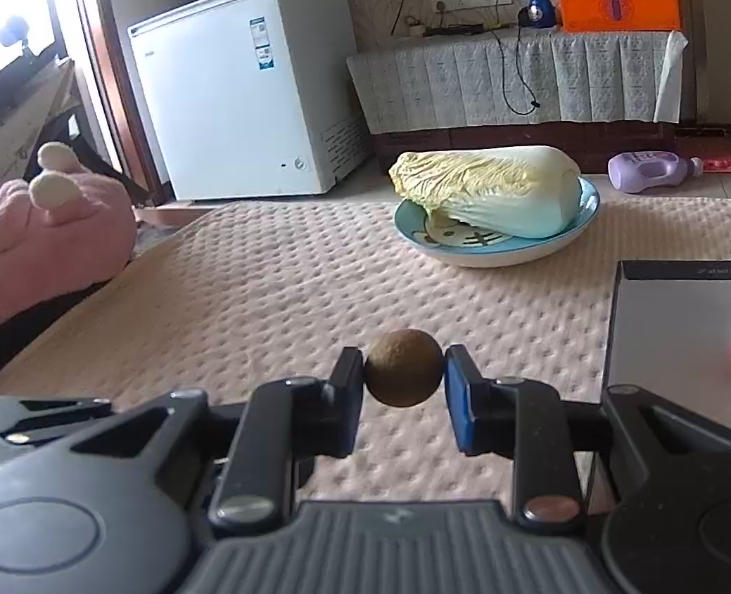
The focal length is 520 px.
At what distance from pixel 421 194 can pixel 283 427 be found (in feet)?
1.506

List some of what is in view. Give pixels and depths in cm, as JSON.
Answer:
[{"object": "round brown fruit", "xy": [404, 367], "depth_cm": 13.9}]

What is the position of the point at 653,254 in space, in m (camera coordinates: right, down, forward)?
(0.255, -0.032, 0.412)

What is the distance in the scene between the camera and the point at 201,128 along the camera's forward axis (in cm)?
204.8

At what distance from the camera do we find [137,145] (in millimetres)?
2282

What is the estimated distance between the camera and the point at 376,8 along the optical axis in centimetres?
207.9

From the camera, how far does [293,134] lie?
1894mm

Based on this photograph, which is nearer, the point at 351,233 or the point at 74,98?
the point at 351,233

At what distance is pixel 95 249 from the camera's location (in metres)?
0.552

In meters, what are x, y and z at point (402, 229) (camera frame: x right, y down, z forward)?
(0.036, -0.065, 0.499)

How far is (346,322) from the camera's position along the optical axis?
0.441 metres

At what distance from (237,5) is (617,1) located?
4.375 ft

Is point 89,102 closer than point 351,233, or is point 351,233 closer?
point 351,233

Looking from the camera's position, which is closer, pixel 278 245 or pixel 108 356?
pixel 108 356

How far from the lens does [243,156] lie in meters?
2.052

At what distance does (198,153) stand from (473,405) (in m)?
2.264

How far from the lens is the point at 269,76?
5.871 feet

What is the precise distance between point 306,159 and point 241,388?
1.662 meters
